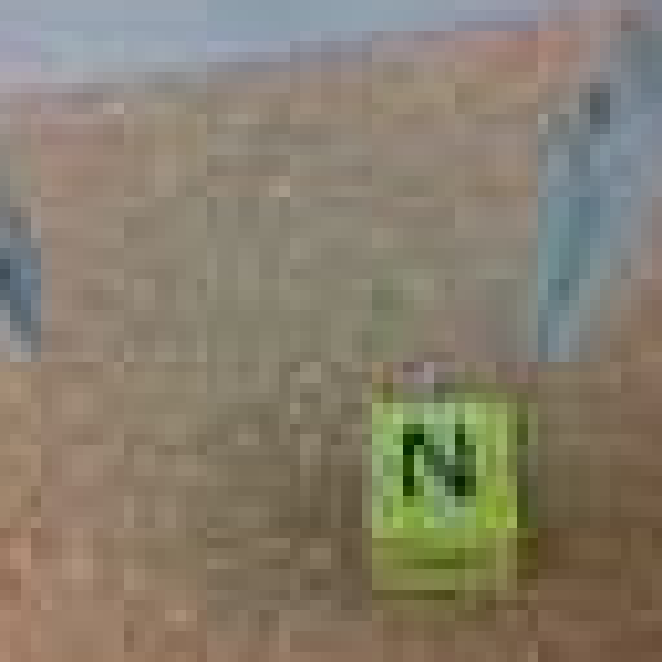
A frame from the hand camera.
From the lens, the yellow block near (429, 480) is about 26.0cm away.
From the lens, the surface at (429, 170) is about 35.8cm away.
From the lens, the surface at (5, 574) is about 29.3cm away.
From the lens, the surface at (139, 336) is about 33.2cm away.
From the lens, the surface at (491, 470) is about 26.0cm away.
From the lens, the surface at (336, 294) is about 33.3cm away.
